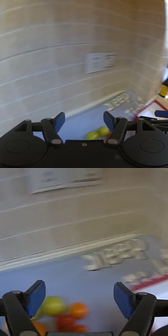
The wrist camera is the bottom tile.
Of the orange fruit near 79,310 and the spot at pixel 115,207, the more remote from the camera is the spot at pixel 115,207.
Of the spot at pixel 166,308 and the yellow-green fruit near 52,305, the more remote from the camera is the yellow-green fruit near 52,305.
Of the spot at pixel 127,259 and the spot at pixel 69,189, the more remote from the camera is the spot at pixel 127,259.
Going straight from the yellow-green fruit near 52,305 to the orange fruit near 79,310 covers 6 cm.
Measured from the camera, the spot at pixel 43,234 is 44 cm away.
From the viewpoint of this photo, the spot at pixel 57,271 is 46 cm away.
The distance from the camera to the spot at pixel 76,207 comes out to 43 cm.
